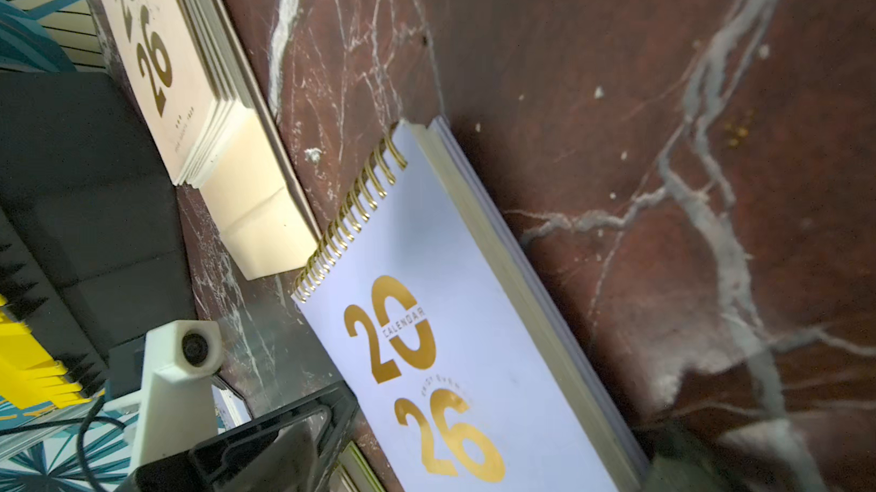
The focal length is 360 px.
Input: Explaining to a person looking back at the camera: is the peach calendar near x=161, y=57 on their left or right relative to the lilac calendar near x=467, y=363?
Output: Right
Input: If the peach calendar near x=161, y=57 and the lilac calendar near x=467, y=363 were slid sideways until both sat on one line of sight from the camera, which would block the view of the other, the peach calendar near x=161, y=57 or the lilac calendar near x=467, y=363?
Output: The lilac calendar
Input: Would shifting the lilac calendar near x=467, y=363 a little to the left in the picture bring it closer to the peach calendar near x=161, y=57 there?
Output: Yes
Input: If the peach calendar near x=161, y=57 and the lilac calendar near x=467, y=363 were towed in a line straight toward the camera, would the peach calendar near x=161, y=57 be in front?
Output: No
